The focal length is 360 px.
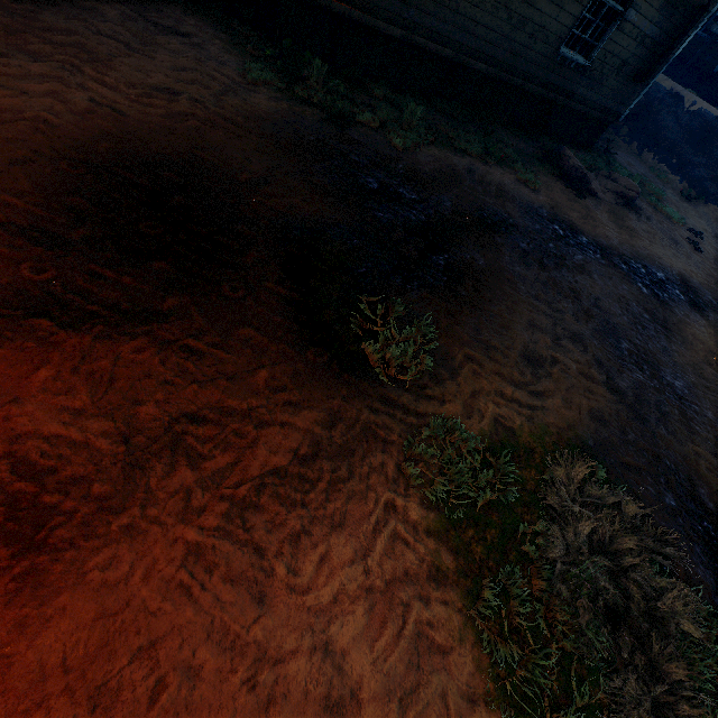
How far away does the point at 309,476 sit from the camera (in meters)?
2.58

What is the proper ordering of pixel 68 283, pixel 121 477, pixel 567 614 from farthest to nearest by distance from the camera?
pixel 68 283, pixel 567 614, pixel 121 477

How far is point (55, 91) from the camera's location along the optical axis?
157 inches

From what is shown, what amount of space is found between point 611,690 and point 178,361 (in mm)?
3830

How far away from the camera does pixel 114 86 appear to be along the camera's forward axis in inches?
175

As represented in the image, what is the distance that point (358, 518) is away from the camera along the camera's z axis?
2.55 m

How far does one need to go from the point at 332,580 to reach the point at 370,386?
1535 millimetres

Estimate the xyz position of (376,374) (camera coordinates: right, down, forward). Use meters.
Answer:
(0.16, 0.14, 3.36)

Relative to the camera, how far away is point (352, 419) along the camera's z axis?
2.99 m

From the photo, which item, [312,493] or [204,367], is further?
[204,367]

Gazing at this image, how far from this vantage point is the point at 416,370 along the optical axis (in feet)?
11.5

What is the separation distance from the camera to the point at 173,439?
94.3 inches

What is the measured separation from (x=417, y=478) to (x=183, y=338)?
7.02ft

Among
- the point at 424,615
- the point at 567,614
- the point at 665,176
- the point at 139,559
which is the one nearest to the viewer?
the point at 139,559

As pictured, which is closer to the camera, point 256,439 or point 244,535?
point 244,535

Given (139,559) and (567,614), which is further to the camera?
(567,614)

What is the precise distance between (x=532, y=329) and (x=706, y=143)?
59.1 feet

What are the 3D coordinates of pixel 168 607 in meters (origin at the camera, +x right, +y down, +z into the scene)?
(-1.01, 1.32, 1.91)

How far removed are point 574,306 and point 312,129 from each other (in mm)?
5003

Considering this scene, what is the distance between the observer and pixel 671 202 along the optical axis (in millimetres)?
12750

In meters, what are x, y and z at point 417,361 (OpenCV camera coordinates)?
(0.60, 0.03, 3.65)

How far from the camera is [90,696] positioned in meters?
1.65

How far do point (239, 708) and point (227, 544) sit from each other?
0.75 m
